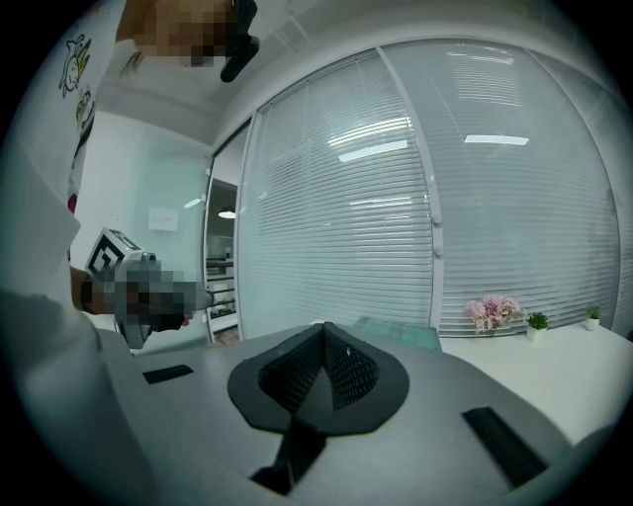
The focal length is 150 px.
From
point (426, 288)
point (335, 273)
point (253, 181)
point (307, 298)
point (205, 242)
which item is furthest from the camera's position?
point (205, 242)

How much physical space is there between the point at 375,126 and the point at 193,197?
1.90 m

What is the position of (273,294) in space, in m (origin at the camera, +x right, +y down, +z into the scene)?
(-0.239, 0.229, 0.751)

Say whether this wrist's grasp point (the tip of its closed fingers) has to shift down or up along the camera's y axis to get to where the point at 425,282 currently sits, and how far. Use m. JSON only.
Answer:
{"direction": "down", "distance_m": 0.047}

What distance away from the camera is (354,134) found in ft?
1.80

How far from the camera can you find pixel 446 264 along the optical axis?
0.37 meters

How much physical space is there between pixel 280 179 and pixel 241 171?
1.529 ft

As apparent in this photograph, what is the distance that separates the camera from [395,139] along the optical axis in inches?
18.08

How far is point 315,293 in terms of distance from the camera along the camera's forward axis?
0.62 metres

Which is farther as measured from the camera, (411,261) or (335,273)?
(335,273)

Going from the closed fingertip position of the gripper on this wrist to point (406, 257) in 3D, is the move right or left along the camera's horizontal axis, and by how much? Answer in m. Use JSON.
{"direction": "right", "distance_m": 0.289}

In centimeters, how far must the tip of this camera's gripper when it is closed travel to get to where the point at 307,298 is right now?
55.8

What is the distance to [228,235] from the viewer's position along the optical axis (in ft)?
7.17

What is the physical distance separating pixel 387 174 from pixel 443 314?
509 millimetres

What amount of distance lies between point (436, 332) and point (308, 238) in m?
0.58

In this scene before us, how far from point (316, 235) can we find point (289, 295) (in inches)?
12.41

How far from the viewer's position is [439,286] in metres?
0.37

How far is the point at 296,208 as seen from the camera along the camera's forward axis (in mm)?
696

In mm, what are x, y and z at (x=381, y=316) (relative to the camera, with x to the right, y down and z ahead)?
(218, 232, 475)

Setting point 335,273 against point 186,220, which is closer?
point 335,273

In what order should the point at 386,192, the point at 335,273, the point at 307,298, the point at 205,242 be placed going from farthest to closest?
1. the point at 205,242
2. the point at 307,298
3. the point at 335,273
4. the point at 386,192

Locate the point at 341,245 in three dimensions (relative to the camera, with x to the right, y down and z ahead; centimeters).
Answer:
(8.7, -1.9, 56.6)

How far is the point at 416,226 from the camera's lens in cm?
42.8

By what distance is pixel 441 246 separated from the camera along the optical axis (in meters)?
0.38

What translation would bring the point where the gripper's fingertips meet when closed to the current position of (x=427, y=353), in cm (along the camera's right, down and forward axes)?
(25.9, 18.6, 15.3)

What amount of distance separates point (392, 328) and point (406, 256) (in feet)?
0.76
